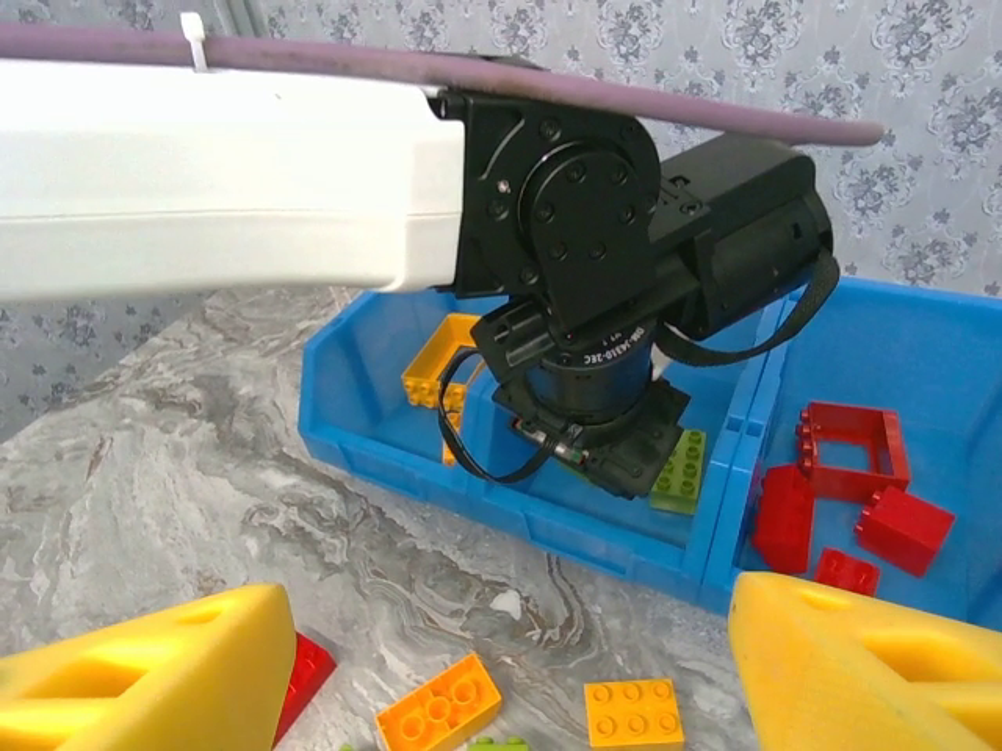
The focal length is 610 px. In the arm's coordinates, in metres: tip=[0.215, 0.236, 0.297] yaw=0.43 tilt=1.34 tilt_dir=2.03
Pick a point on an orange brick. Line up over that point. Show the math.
Orange brick: pixel (439, 703)
Where the gripper would land: below the image
Error right in the image: about -0.074 m
Error up in the image: about 0.099 m
Image right, in the arm's axes = (cos(yaw), sin(yaw)) = (cos(0.43), sin(0.43)) = (0.909, 0.417)
Image up, in the arm's axes = (-sin(yaw), cos(yaw)) = (-0.417, 0.909)
Move = error right * image right + error up * image up = -0.074 * (0.909, 0.417) + 0.099 * (-0.417, 0.909) = (-0.109, 0.059) m
Goal = tip + move = (0.215, 0.236) + (-0.109, 0.059) = (0.106, 0.295) m
Length of the move = sqrt((-0.109)^2 + 0.059^2) = 0.124 m
Lined up before moving (within 0.02 m)? 0.124 >= 0.02, so no
